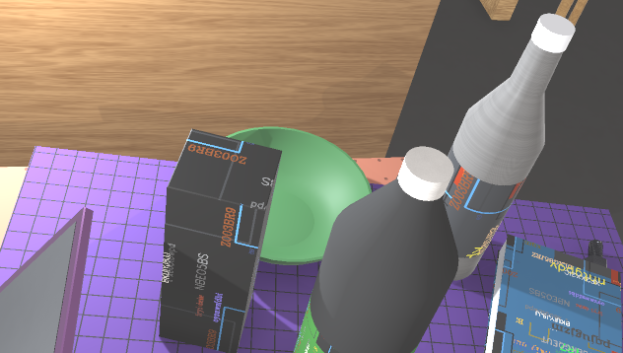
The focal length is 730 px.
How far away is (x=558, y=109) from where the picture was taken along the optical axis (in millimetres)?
2158

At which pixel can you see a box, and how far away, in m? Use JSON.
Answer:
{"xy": [214, 238], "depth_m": 0.559}

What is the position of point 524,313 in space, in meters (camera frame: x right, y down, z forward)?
(0.213, 0.137, 0.729)

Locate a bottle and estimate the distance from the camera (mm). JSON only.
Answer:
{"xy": [501, 144], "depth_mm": 643}

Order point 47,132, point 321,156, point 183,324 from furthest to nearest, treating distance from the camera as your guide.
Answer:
1. point 47,132
2. point 321,156
3. point 183,324

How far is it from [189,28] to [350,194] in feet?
1.14

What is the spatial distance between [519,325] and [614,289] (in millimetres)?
133

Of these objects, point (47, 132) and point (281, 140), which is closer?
point (281, 140)

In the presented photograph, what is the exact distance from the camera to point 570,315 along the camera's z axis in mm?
737

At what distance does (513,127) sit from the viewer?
0.64 meters

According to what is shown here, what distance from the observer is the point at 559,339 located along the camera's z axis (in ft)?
2.34

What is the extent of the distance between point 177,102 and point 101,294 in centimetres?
43.5

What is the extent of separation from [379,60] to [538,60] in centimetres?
50.1

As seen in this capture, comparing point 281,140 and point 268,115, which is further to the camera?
point 268,115

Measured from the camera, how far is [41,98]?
101.2 centimetres

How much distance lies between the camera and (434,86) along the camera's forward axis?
83.81 inches

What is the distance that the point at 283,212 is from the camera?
79.8 cm

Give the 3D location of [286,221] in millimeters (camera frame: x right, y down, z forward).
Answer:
(-27, 48, 790)

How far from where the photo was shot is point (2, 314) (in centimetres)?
56.5
